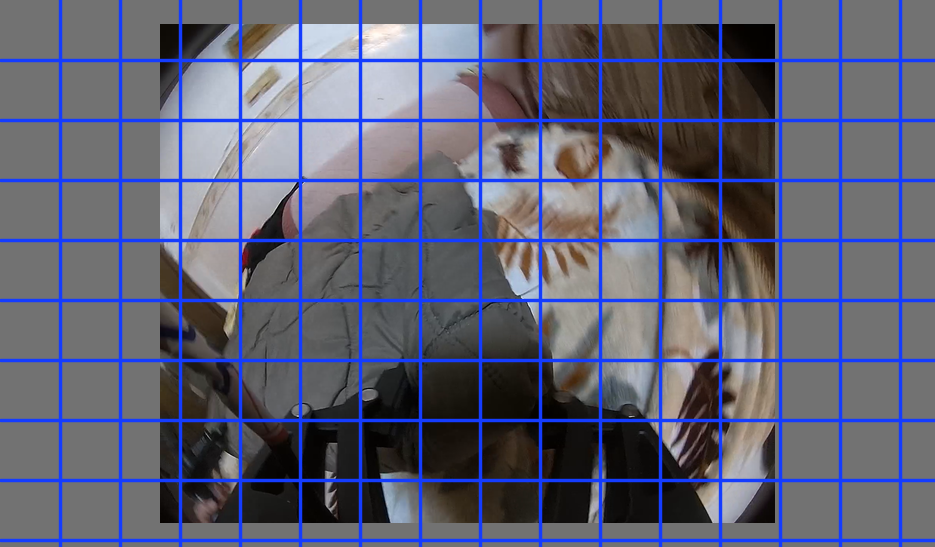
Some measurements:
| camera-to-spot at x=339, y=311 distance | 154 mm |
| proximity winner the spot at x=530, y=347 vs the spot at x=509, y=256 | The spot at x=530, y=347 |
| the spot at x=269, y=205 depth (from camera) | 704 mm |
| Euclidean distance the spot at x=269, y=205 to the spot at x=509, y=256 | 1044 mm |
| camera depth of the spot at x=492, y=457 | 129 mm |
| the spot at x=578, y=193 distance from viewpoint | 254 mm |
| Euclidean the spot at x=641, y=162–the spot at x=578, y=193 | 129 mm |
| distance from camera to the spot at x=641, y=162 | 229 mm |
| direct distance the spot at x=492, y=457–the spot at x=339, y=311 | 148 mm |
